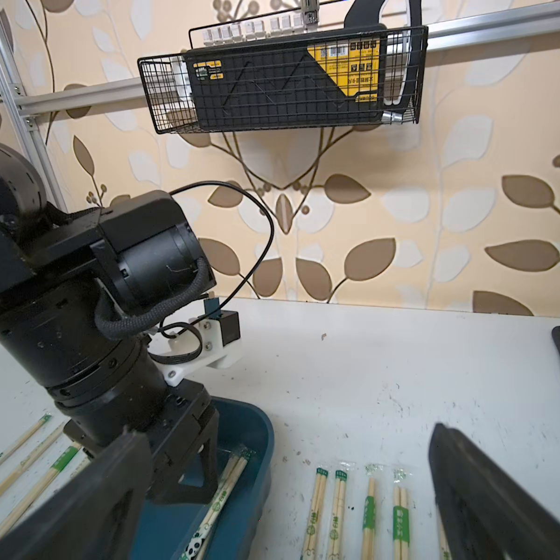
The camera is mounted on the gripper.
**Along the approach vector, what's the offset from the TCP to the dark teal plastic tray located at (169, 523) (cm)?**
11 cm

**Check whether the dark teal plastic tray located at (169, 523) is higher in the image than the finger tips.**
no

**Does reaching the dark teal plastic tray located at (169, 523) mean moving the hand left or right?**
left

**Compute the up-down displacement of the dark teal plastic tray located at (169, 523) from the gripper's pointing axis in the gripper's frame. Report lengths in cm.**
down: 25 cm

